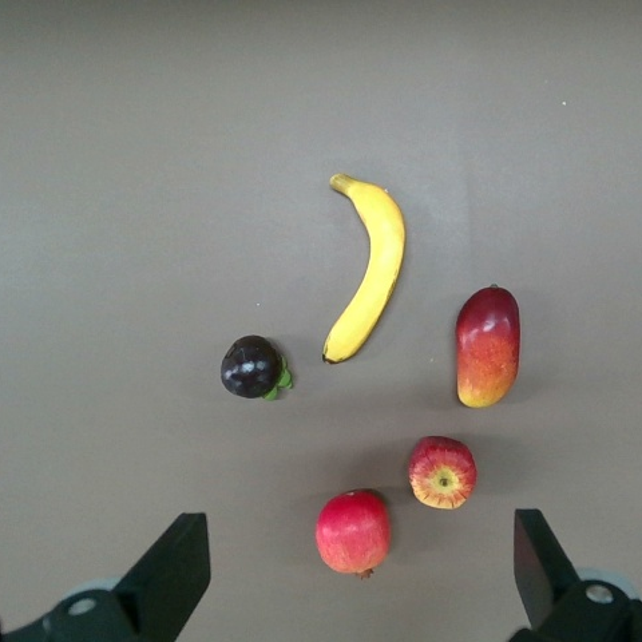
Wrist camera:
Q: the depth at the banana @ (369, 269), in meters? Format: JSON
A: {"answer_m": 0.509}
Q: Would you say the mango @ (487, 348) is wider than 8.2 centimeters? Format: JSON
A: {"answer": false}
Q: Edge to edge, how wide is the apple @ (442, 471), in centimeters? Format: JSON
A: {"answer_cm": 6.6}
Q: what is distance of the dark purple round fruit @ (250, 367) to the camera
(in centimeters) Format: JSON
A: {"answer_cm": 49.6}
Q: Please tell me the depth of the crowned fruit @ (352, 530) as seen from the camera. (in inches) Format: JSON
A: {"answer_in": 19.8}
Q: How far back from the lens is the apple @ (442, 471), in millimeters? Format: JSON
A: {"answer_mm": 499}
